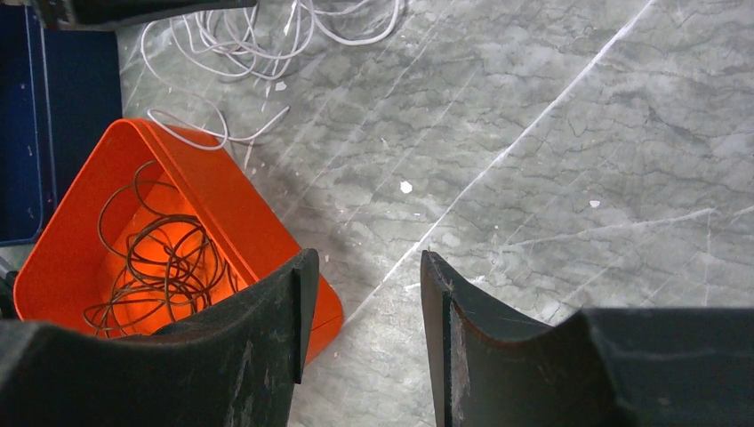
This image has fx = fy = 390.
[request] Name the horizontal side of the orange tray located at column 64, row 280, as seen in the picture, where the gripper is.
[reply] right
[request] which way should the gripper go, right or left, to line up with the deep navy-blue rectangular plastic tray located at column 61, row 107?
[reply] left
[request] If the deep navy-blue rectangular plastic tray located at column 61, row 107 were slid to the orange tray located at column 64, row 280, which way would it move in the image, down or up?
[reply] down
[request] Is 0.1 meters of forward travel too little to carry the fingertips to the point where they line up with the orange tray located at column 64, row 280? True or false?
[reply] false
